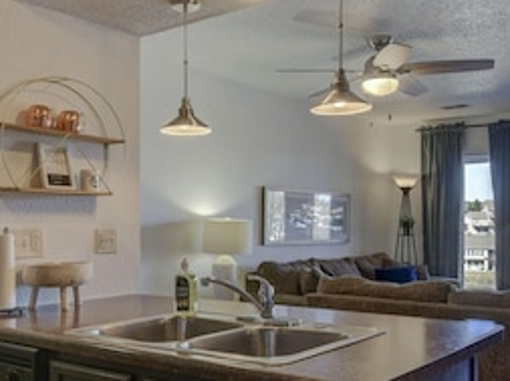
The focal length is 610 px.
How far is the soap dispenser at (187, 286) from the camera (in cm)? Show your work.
Edge pixels: (187, 258), (185, 314)
Actual span ~ 21.0 cm
Span in the image = sqrt((187 - 185)**2 + (314 - 258)**2) = 56 px
Distance from the camera = focal length * actual span / span in the image = 610 * 21.0 / 56 = 228.8 cm
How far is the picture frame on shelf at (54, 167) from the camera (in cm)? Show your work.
Edge pixels: (55, 145), (55, 190)
Actual span ~ 18.9 cm
Span in the image = 190 - 145 = 45 px
Distance from the camera = focal length * actual span / span in the image = 610 * 18.9 / 45 = 256.2 cm
